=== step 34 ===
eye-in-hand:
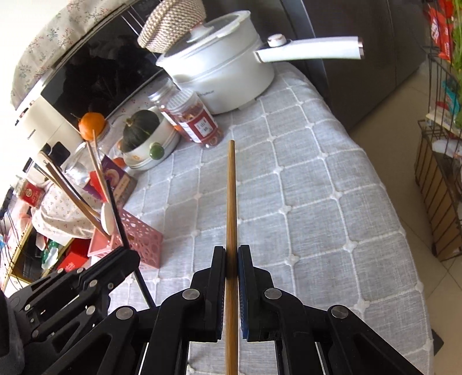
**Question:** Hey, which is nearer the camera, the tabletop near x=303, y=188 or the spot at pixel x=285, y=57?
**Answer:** tabletop near x=303, y=188

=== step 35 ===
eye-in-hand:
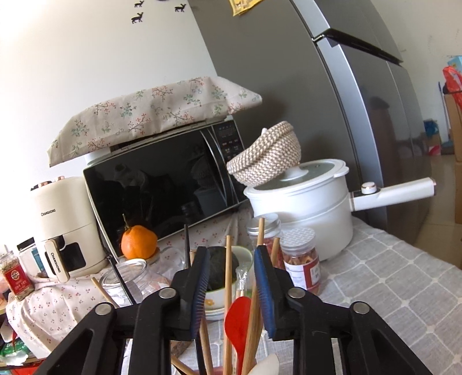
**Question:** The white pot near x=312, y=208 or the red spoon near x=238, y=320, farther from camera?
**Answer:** white pot

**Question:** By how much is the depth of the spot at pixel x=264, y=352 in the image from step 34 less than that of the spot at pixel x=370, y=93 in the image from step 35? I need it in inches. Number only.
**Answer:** 10.4

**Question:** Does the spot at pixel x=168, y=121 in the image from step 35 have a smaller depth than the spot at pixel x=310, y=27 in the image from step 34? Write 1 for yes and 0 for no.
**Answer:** 0

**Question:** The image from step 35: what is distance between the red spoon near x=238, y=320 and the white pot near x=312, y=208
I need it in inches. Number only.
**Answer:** 10.9

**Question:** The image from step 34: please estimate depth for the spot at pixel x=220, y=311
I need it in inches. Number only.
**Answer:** 2.9

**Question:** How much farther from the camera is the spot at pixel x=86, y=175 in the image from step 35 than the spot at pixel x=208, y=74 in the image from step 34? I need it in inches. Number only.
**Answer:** 2.7

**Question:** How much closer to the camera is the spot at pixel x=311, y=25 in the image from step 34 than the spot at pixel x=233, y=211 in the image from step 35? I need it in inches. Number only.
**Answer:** 13.1

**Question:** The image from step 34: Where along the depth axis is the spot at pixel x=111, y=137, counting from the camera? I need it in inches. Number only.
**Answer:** 21.0

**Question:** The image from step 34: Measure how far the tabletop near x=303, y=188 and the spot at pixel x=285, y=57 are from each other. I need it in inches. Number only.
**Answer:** 10.1

